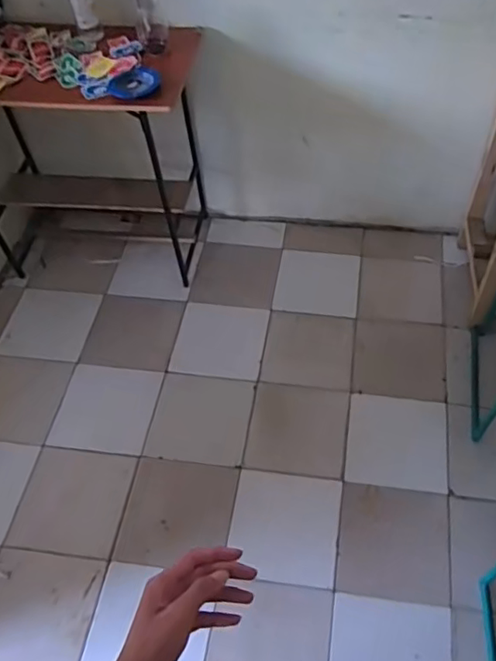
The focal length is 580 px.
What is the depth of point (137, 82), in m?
1.456
